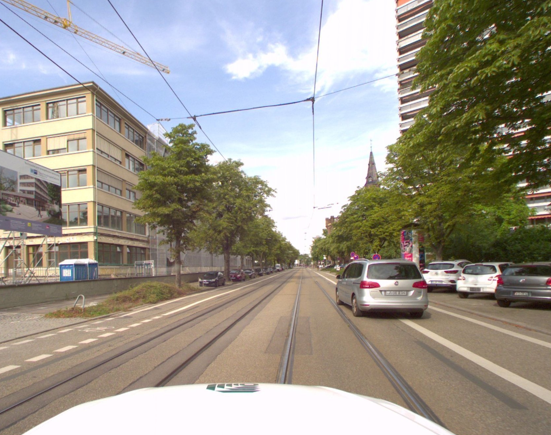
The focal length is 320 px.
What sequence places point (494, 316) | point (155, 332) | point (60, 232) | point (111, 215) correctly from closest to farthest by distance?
1. point (155, 332)
2. point (494, 316)
3. point (60, 232)
4. point (111, 215)

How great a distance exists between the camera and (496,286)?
11475 mm

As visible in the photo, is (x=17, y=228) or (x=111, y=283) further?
(x=111, y=283)

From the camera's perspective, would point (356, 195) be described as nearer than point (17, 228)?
No

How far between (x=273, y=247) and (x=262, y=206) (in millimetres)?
43746

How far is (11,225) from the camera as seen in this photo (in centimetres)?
1290

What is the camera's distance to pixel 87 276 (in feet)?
60.3

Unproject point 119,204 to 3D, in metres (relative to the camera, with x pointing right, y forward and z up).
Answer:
(-18.84, 36.41, 1.65)

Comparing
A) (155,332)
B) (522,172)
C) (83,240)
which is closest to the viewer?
(155,332)

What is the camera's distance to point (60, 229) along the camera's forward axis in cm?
1593

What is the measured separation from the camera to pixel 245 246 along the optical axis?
4583 centimetres

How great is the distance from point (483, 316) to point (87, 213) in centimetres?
3356

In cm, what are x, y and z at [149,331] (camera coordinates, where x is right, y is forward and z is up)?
(-319, 735, -281)

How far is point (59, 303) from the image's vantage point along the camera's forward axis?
45.2ft

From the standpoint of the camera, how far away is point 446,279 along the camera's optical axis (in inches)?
648

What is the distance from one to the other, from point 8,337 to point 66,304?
6.87 meters

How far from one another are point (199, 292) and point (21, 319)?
43.1 feet

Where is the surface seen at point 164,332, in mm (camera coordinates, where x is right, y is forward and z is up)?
(-2720, 7187, -2753)

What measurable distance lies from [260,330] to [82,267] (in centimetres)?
1574

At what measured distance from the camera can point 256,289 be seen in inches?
865

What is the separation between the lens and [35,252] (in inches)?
1459

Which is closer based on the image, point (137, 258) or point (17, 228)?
point (17, 228)

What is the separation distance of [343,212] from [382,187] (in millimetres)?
16119
